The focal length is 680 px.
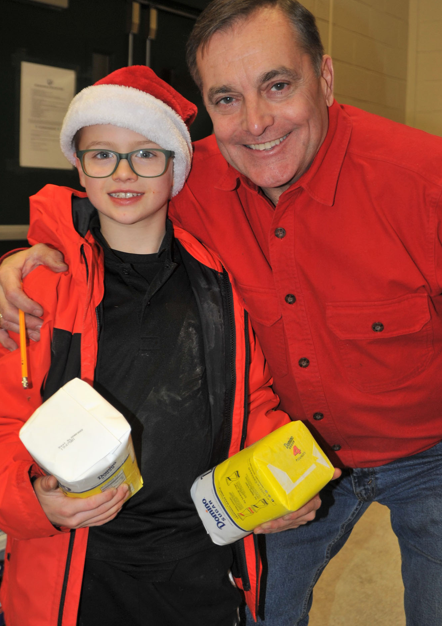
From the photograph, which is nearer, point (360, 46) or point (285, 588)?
point (285, 588)

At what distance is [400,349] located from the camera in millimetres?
1406

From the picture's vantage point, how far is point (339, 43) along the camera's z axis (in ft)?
12.7

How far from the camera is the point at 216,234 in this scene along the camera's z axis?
1.49 m

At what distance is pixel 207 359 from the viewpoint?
128 cm

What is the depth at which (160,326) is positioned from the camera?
1.27m

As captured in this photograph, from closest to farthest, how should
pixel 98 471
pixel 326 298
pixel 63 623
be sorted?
pixel 98 471, pixel 63 623, pixel 326 298

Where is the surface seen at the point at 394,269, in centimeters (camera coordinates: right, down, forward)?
(35, -9, 136)

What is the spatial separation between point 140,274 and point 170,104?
1.17ft

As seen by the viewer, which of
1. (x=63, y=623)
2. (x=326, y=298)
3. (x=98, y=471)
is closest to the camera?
(x=98, y=471)

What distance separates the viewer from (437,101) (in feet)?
14.9

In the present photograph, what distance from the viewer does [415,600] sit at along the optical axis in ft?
4.51

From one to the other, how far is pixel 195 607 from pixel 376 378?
56cm

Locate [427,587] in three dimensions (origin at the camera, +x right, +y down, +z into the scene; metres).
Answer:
(0.41, 0.54, 1.35)

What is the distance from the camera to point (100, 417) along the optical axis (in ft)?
3.21

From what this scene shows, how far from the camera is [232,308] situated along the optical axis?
1316 mm

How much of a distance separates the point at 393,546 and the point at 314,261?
5.82 ft

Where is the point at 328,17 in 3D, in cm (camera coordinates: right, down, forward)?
(60, -165, 373)

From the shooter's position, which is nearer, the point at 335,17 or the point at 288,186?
the point at 288,186

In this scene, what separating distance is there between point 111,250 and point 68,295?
163mm

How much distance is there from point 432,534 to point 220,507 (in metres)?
0.49

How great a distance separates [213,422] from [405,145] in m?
0.69

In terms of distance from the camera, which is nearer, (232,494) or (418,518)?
(232,494)
